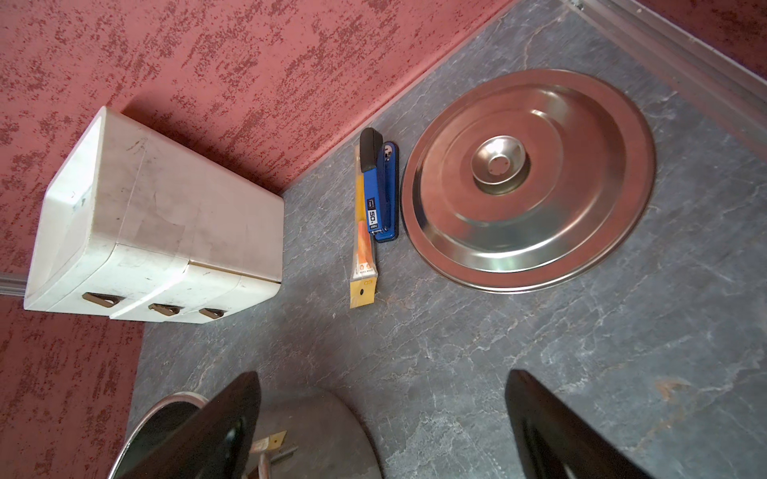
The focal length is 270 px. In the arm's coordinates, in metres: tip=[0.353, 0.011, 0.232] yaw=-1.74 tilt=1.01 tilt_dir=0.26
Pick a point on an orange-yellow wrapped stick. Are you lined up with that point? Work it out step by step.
Orange-yellow wrapped stick: at (362, 233)
Spot straight below the gripper: (504, 371)
Error right in the image ~ -0.158 m
Error up in the image ~ 0.167 m
Image right, in the arm's axes = (cos(yaw), sin(yaw)) = (cos(-1.74), sin(-1.74)) = (-0.168, -0.986)
Image up, in the arm's axes = (-sin(yaw), cos(yaw)) = (0.986, -0.168)
Move = error right * image right + error up * image up = -0.158 * (-0.168, -0.986) + 0.167 * (0.986, -0.168) = (0.191, 0.128) m
Goal = tip + move = (0.353, 0.011) + (0.191, 0.128) = (0.544, 0.139) m
Length of the move = sqrt(0.191**2 + 0.128**2) = 0.230 m
Lined up (within 0.02 m)? 0.230 >= 0.02, so no
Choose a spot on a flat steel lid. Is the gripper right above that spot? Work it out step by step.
Flat steel lid: at (527, 179)
Spot straight below the gripper: (504, 371)
Error right in the image ~ 0.057 m
Error up in the image ~ 0.176 m
Image right, in the arm's axes = (cos(yaw), sin(yaw)) = (cos(-1.74), sin(-1.74)) = (-0.168, -0.986)
Image up, in the arm's axes = (-sin(yaw), cos(yaw)) = (0.986, -0.168)
Move = error right * image right + error up * image up = 0.057 * (-0.168, -0.986) + 0.176 * (0.986, -0.168) = (0.164, -0.086) m
Goal = tip + move = (0.353, 0.011) + (0.164, -0.086) = (0.517, -0.075) m
Length of the move = sqrt(0.164**2 + (-0.086)**2) = 0.185 m
Lined up (within 0.02 m)? 0.185 >= 0.02, so no
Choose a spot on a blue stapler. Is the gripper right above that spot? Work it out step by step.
Blue stapler: at (384, 190)
Spot straight below the gripper: (504, 371)
Error right in the image ~ -0.111 m
Error up in the image ~ 0.210 m
Image right, in the arm's axes = (cos(yaw), sin(yaw)) = (cos(-1.74), sin(-1.74)) = (-0.168, -0.986)
Image up, in the arm's axes = (-sin(yaw), cos(yaw)) = (0.986, -0.168)
Move = error right * image right + error up * image up = -0.111 * (-0.168, -0.986) + 0.210 * (0.986, -0.168) = (0.226, 0.074) m
Goal = tip + move = (0.353, 0.011) + (0.226, 0.074) = (0.579, 0.085) m
Length of the move = sqrt(0.226**2 + 0.074**2) = 0.238 m
Lined up (within 0.02 m)? 0.238 >= 0.02, so no
